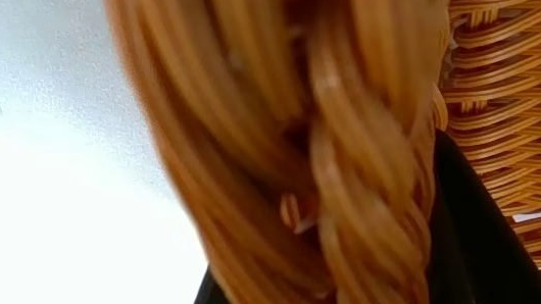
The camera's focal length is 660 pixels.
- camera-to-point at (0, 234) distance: 18.5 cm
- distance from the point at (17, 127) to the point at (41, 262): 5.5 cm
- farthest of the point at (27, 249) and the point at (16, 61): the point at (27, 249)
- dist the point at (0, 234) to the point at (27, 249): 0.9 cm
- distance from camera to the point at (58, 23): 13.7 cm
